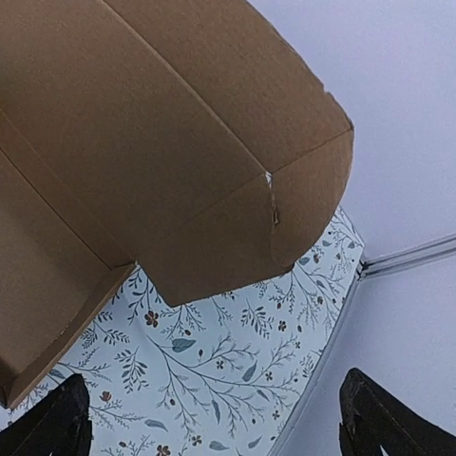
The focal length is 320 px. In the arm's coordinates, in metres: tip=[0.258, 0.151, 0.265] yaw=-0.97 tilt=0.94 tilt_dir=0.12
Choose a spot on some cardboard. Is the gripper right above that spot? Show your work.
Cardboard: pixel (159, 135)
Going straight down, the gripper lands at: (79, 357)
Error right in the image ≈ 0.001 m
Error up in the image ≈ 0.134 m
Image right, in the arm's axes = (cos(yaw), sin(yaw)) = (cos(-0.97), sin(-0.97)) = (0.565, -0.825)
Image up, in the arm's axes = (-sin(yaw), cos(yaw)) = (0.825, 0.565)
Move = error right × image right + error up × image up = 0.001 × (0.565, -0.825) + 0.134 × (0.825, 0.565) = (0.111, 0.075) m
Goal = tip + move = (0.258, 0.151) + (0.111, 0.075) = (0.369, 0.226) m
Length of the move = √(0.111² + 0.075²) = 0.134 m
Lined up (within 0.02 m)? 0.134 ≥ 0.02, so no
